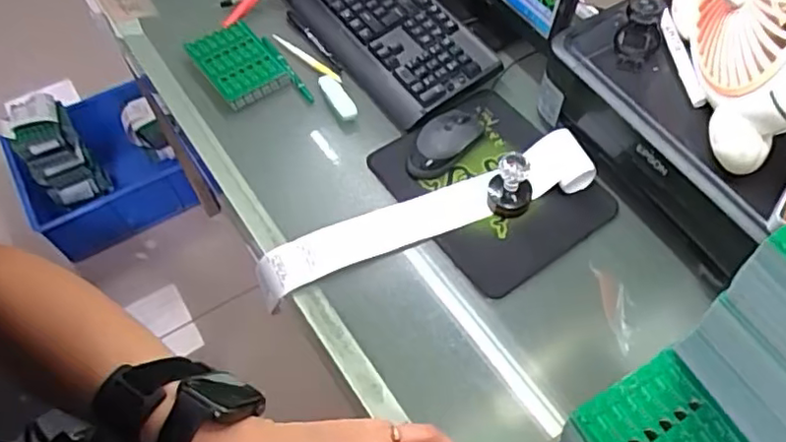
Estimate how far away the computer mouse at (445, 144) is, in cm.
77.4
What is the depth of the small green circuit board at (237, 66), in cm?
84.6
